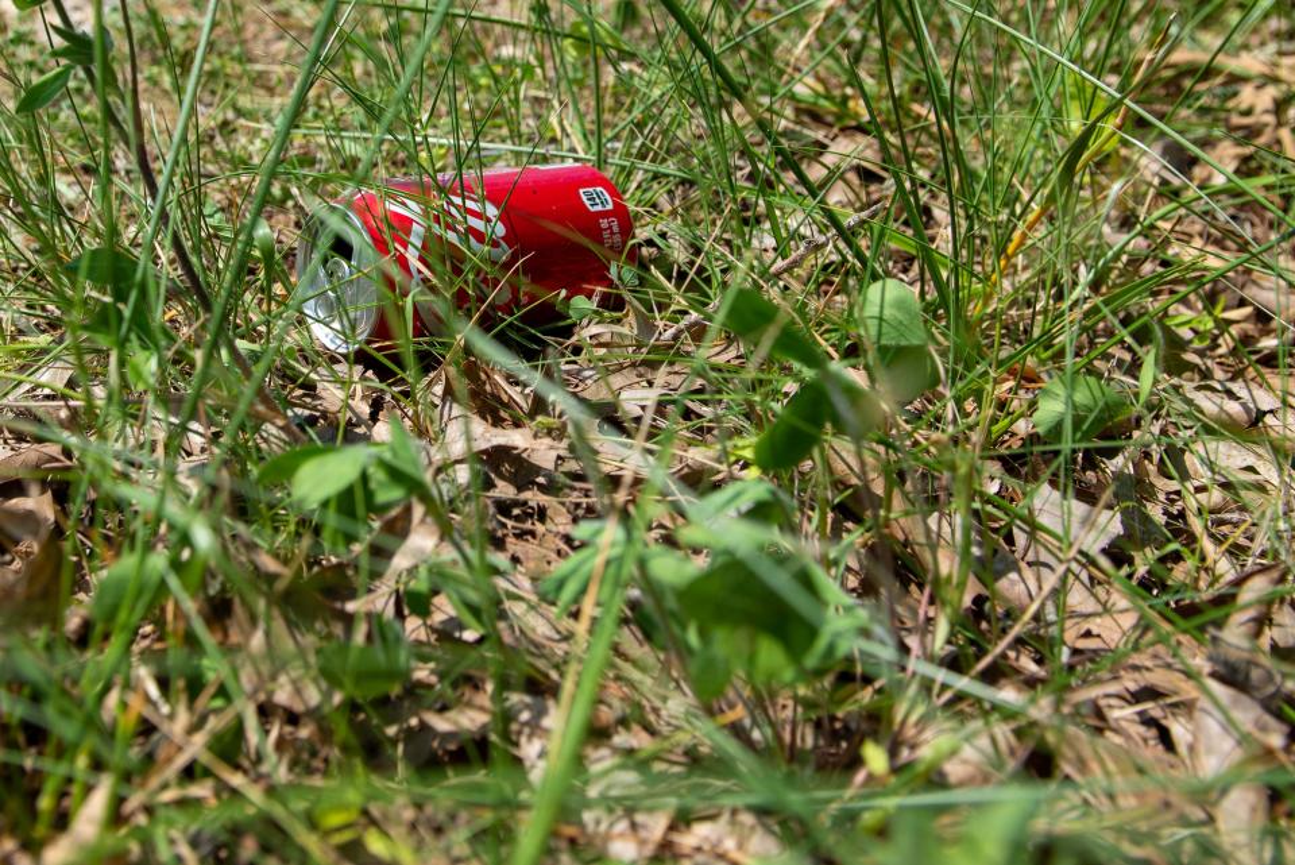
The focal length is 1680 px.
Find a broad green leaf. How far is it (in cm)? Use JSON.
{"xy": [899, 339], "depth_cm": 48.5}
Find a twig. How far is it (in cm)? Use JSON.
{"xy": [828, 239], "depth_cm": 56.7}
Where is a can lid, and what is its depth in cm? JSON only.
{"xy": [337, 280], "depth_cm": 61.3}
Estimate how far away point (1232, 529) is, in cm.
55.4
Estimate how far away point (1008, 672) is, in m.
0.483
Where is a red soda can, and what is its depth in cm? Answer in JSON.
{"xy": [462, 251], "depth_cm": 59.3}
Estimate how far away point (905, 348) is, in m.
0.489
